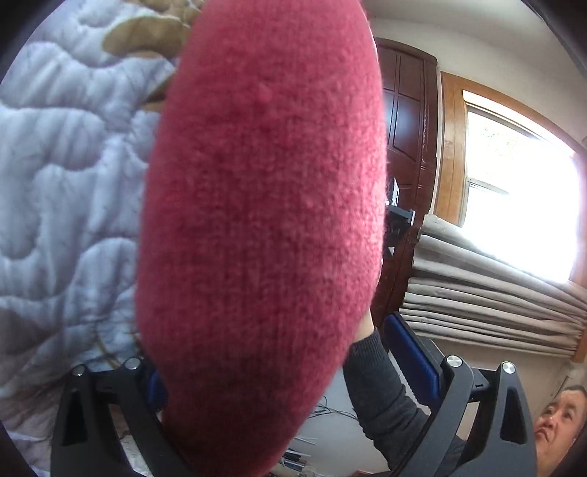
What is the distance between the spot at (459,300) and the spot at (346,437), measured point to point (cm)?
The spot at (459,300) and the spot at (346,437) are 86.9 centimetres apart.

Calculate the distance from the spot at (418,170) to the spot at (401,145). I need it in cm.
The spot at (418,170) and the spot at (401,145) are 14.2 centimetres apart.

camera to the spot at (459,300) distance pls
I need it in cm.
The depth of the spot at (459,300) is 78.0 centimetres.

Give me the depth of the spot at (421,161). I need it in cm.
From the viewpoint of this photo, the spot at (421,161) is 86.5 centimetres away.

Depth of the spot at (418,170) from the viewer (cm)?
The distance between the camera and the spot at (418,170) comes out to 87.2 centimetres.

